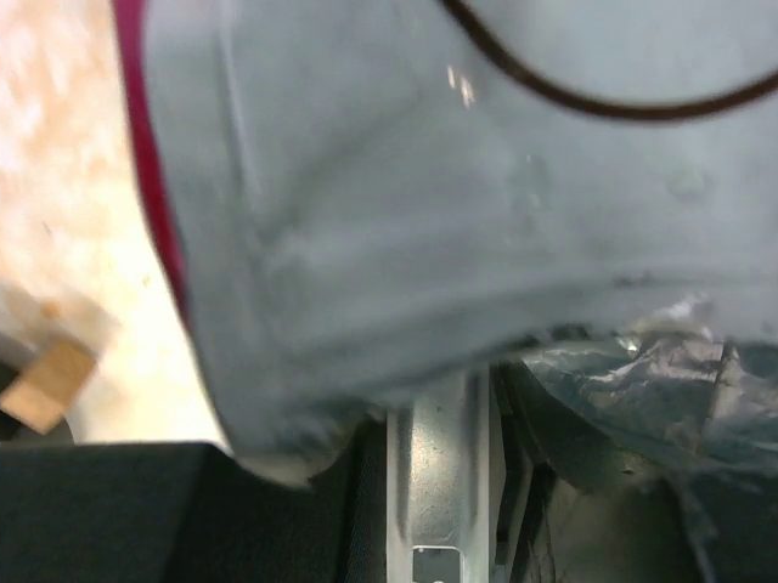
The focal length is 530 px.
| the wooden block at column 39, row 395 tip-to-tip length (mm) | 42 |
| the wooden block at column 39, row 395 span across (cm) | 2.2 |
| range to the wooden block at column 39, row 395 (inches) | 8.6 |
